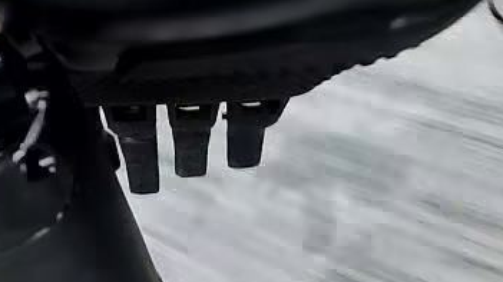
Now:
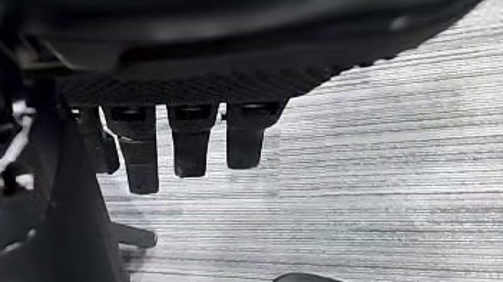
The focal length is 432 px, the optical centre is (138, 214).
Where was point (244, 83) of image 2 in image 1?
on the gripper
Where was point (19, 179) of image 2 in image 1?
moved
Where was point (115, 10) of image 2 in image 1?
on the gripper
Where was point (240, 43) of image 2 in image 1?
on the gripper
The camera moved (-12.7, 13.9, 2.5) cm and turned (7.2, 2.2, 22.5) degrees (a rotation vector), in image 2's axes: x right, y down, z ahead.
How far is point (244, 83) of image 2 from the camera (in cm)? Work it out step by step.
In image 1: it moves with the camera, so can't triangulate
Depth ~ 6.9 cm
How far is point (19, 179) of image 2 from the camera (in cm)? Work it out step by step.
In image 1: it moved, so can't triangulate
Depth ~ 5.4 cm
